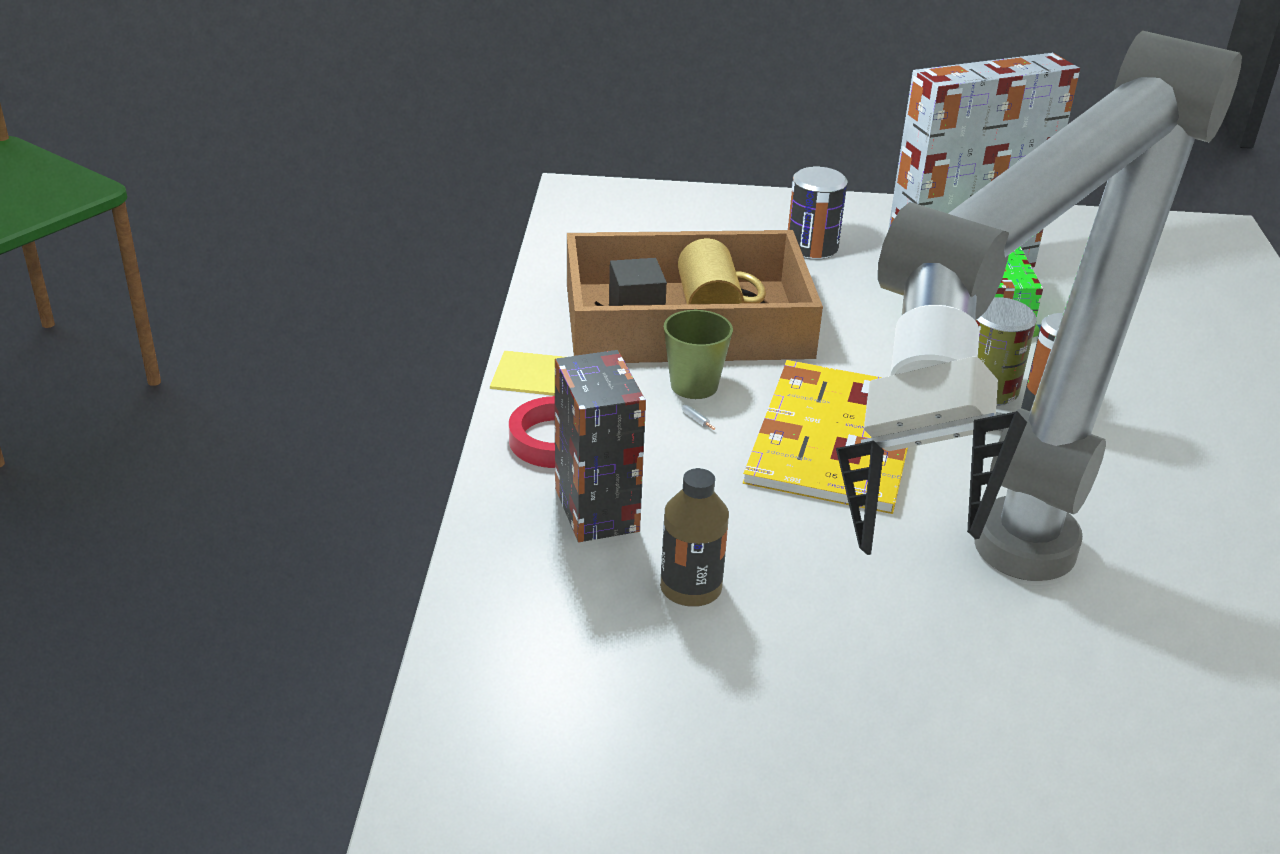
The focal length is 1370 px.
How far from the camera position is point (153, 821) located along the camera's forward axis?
80.76 inches

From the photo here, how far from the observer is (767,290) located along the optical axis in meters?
1.832

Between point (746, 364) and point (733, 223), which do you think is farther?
point (733, 223)

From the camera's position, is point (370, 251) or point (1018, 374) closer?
point (1018, 374)

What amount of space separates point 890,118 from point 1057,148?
128.84 inches

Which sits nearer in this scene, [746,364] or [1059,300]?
[746,364]

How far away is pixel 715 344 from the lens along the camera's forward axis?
5.145 feet

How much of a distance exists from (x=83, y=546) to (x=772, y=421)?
5.106 ft

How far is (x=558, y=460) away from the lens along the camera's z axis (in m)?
1.433

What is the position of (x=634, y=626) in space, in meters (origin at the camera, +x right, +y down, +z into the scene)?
(-0.005, 0.190, 1.305)

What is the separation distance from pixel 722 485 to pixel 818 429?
5.70 inches

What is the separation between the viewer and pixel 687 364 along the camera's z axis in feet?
5.204

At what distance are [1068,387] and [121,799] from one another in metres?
1.548

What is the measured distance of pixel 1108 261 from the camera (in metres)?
1.257

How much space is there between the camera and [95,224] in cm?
357.8

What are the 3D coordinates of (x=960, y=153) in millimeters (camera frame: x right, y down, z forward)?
(409, -349, 1753)

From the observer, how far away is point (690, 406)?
1.609 m
